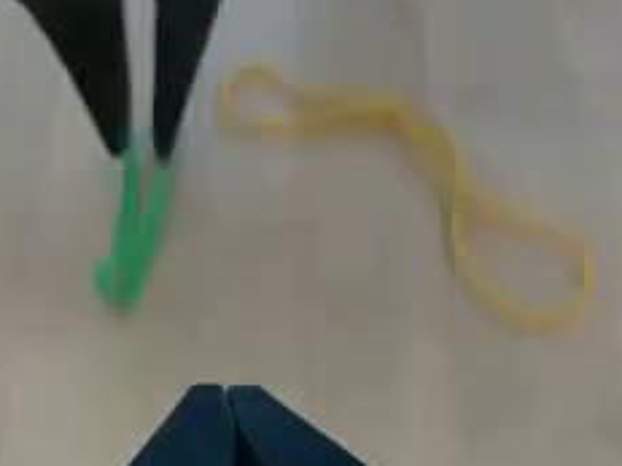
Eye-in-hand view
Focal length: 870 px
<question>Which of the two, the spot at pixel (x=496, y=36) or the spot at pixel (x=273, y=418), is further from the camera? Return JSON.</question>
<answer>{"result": "spot at pixel (x=496, y=36)"}</answer>
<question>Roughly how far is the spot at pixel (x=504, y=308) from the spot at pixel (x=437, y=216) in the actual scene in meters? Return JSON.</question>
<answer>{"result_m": 0.039}</answer>
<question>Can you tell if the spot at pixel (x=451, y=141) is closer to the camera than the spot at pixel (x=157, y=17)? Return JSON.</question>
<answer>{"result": false}</answer>
